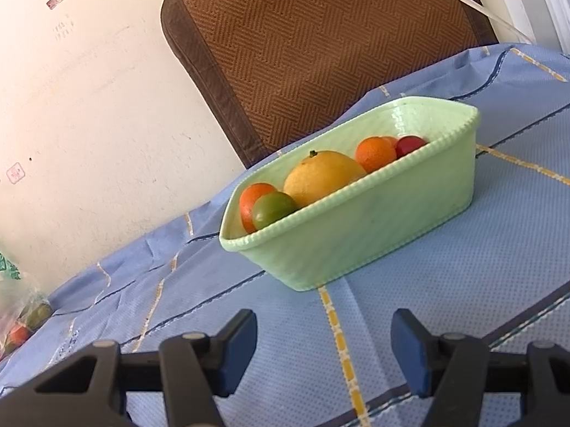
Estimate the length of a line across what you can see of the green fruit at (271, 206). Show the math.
True size ≈ 2.6 cm
Edge pixels: (252, 217), (290, 197)
Size in pixels = √((290 - 252)² + (217 - 197)²) = 43 px
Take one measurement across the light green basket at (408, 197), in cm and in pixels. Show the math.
True size ≈ 14.5 cm
Edge pixels: (237, 252), (475, 133)
Size in pixels = √((475 - 237)² + (252 - 133)²) = 266 px
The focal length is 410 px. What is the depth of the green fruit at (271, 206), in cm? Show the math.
Depth = focal length × true size / size in pixels = 410 × 2.6 / 43 = 24.8 cm
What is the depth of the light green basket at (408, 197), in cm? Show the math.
Depth = focal length × true size / size in pixels = 410 × 14.5 / 266 = 22.3 cm
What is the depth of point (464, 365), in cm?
7.7
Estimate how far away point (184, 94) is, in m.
0.484
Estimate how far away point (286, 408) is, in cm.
16.8
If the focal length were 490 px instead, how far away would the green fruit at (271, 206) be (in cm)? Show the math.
Depth = focal length × true size / size in pixels = 490 × 2.6 / 43 = 29.6 cm
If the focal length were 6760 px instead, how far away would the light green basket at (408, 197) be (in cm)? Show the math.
Depth = focal length × true size / size in pixels = 6760 × 14.5 / 266 = 368.5 cm
